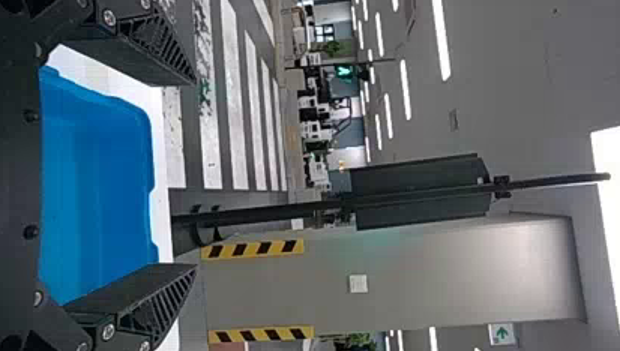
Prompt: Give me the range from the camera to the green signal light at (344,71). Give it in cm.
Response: 717.1cm

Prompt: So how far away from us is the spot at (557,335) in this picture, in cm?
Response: 248.9cm

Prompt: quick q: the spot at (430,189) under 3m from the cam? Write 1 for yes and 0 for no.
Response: 1

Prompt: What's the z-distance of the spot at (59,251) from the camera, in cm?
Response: 41.1cm

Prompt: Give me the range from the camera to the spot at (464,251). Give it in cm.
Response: 229.4cm

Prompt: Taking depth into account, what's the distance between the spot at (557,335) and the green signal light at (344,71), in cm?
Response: 598.6cm

